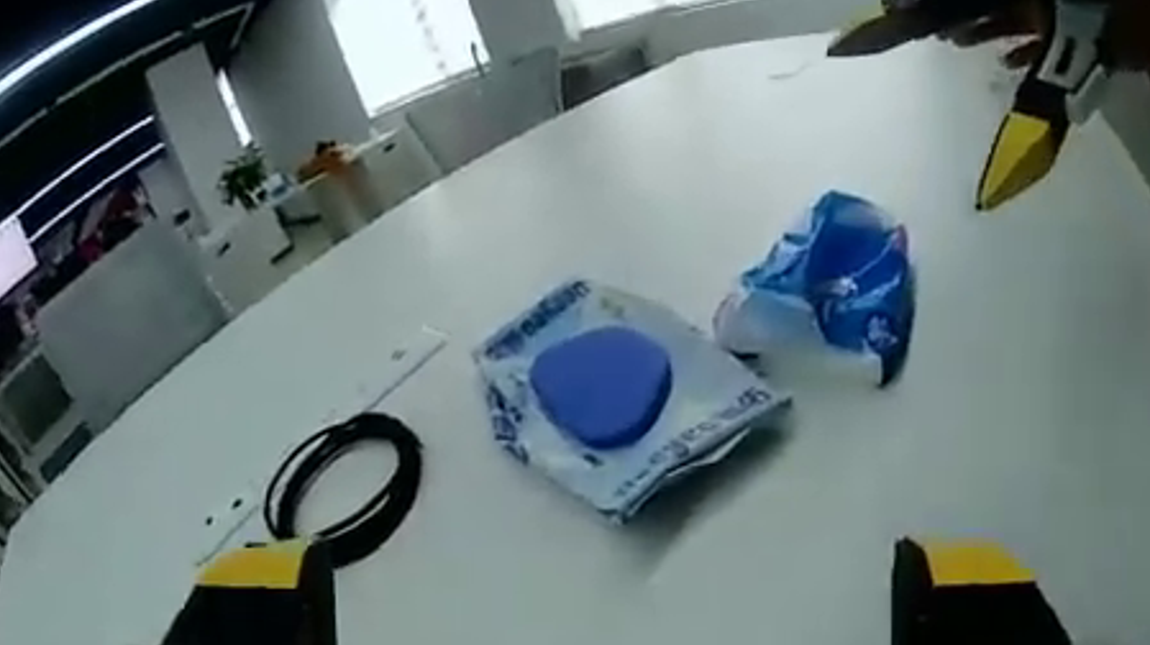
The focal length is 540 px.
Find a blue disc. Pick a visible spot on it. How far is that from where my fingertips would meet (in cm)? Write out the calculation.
Where the fingertips would meet: at (611, 507), depth: about 12.4 cm
Blue disc: at (626, 390), depth: about 30.1 cm
Forward = object depth - fingertip depth = 30.1 - 12.4 = 17.7 cm
Right of the fingertips: about 0.5 cm
Down from the fingertips: about 0.1 cm
Total distance = sqrt(forward^2 + right^2 + down^2) = sqrt(17.7^2 + 0.5^2 + 0.1^2) = 17.7 cm
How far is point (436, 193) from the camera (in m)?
0.983
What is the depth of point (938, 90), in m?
0.669
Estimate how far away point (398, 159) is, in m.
3.171
